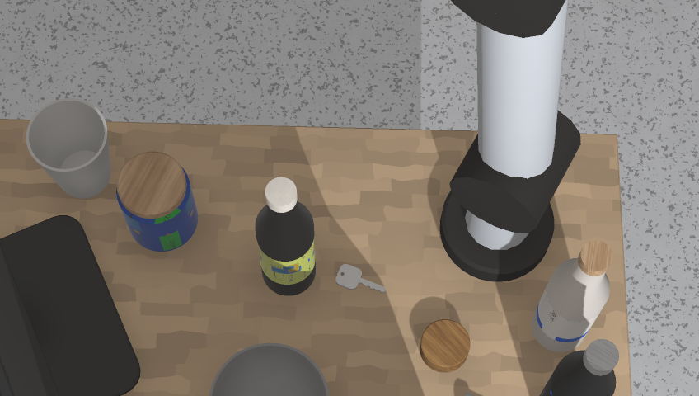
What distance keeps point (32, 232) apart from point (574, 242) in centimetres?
60.5

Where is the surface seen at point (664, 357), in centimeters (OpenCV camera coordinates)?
(55.6, 28.1, 237.1)

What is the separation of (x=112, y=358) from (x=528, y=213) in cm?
47.9

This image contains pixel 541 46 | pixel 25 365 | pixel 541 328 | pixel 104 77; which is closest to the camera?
pixel 541 46

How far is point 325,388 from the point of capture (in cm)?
139.2

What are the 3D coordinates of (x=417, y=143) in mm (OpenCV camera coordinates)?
(78, -63, 1552)

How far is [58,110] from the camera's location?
1.461 meters

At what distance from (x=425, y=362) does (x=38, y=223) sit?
45.8 cm

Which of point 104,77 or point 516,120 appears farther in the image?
point 104,77

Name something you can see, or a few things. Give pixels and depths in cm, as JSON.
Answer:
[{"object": "jar", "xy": [157, 201], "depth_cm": 140.1}]

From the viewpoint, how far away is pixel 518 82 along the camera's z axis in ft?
3.677

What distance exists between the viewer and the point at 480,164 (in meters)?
1.295

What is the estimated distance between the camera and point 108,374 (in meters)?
1.437

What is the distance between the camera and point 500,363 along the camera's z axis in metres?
1.456

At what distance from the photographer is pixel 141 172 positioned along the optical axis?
1413 millimetres

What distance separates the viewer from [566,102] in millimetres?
2555

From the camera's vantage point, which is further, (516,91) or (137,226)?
(137,226)

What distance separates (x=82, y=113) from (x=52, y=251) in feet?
0.515
